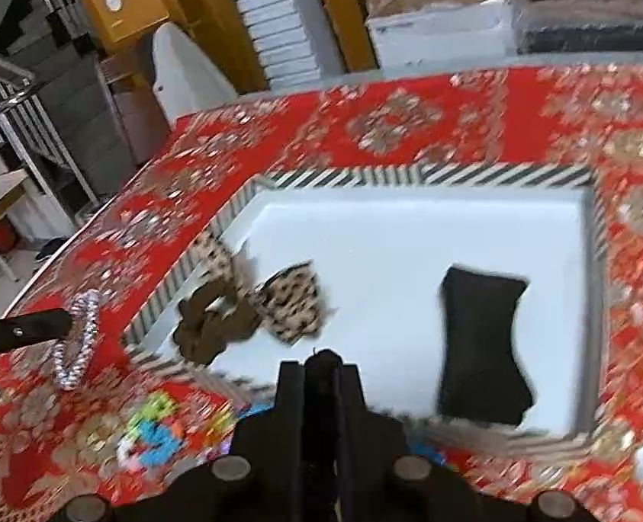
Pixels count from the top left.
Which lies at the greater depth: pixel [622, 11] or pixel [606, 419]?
Pixel [622, 11]
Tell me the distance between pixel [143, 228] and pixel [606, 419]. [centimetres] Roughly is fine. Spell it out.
Fifty-three centimetres
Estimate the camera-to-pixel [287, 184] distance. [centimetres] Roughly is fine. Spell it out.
Forty-six centimetres
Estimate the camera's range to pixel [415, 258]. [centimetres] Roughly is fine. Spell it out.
Thirty-six centimetres
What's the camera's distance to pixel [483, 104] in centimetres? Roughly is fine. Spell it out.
Fifty-two centimetres
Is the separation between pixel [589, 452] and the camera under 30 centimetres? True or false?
True
